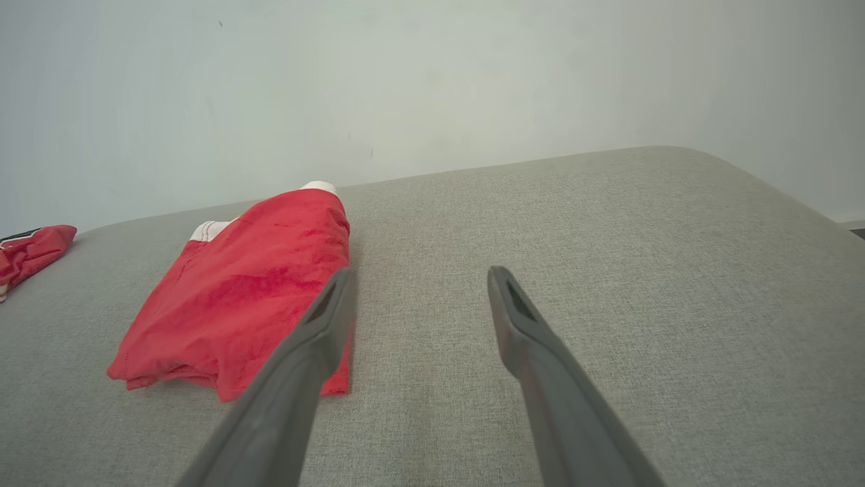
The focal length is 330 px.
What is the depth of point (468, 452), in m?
0.170
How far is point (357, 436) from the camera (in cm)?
18.5
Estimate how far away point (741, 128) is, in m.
0.550
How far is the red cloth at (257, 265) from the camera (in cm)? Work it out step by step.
Physical size ~ 16.8 cm
Opposite edges: (163, 379), (321, 190)
Size in pixels = sqrt((321 - 163)**2 + (379 - 190)**2) = 246 px
Depth = focal length * physical size / size in pixels = 330 * 16.8 / 246 = 22.5 cm
